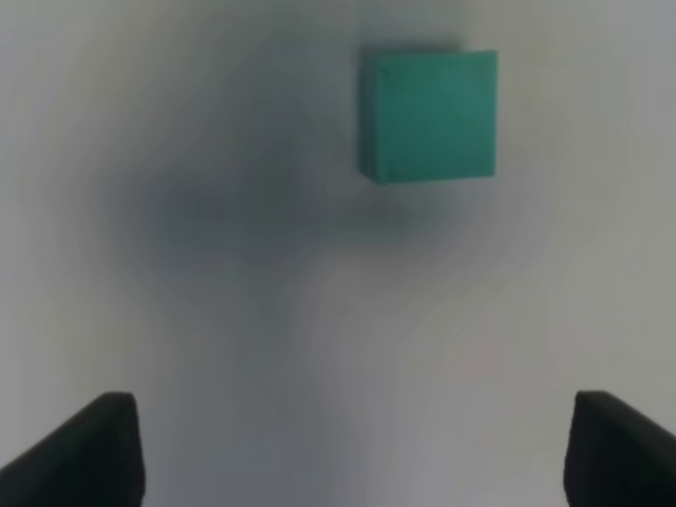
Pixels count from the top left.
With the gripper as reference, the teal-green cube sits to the right.
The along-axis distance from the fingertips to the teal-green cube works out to 10 centimetres.
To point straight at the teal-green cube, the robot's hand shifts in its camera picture up.
